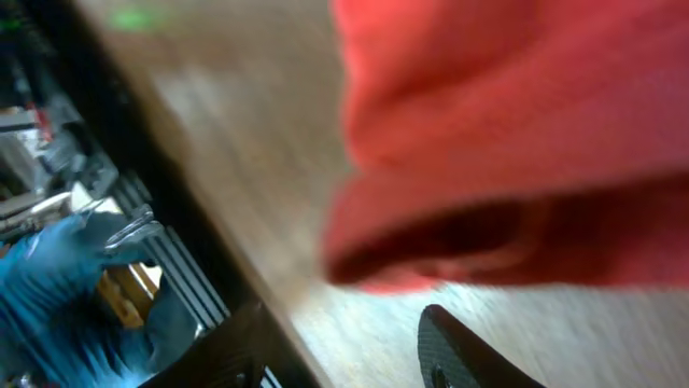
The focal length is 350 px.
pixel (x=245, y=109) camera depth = 16.6 cm.
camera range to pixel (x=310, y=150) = 15.5 cm.
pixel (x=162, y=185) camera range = 22.8 cm.
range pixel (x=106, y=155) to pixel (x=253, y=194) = 10.1 cm.
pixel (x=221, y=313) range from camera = 23.9 cm.
